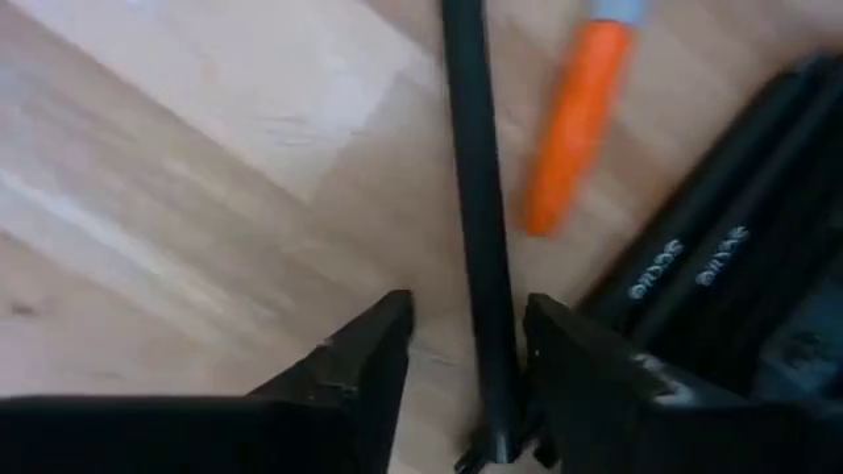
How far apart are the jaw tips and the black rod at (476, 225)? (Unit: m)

0.023 m, roughly.

